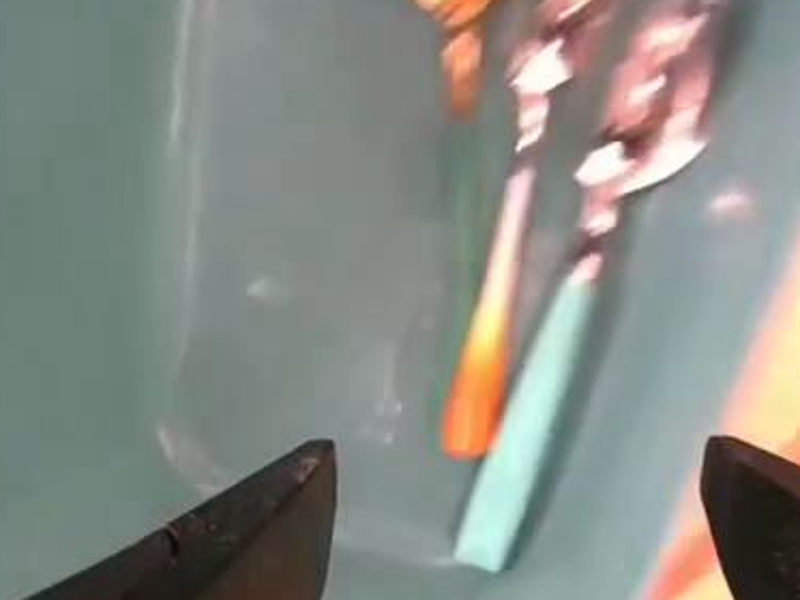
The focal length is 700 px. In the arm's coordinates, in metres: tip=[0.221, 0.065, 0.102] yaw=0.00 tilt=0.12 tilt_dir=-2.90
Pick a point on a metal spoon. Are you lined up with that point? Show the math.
Metal spoon: pixel (650, 146)
Where the gripper would land: (537, 266)
Error right in the picture ≈ 0.032 m
Error up in the picture ≈ 0.037 m
Picture right, in the arm's axes = (cos(yaw), sin(yaw)) = (cos(0.00), sin(0.00)) = (1.000, 0.000)
Picture up, in the arm's axes = (-sin(yaw), cos(yaw)) = (0.000, 1.000)
Move = error right * picture right + error up * picture up = 0.032 * (1.000, 0.000) + 0.037 * (0.000, 1.000) = (0.032, 0.037) m
Target = tip + move = (0.221, 0.065) + (0.032, 0.037) = (0.253, 0.102) m
Length of the move = sqrt(0.032^2 + 0.037^2) = 0.049 m
Lined up (within 0.02 m)? 0.049 >= 0.02, so no
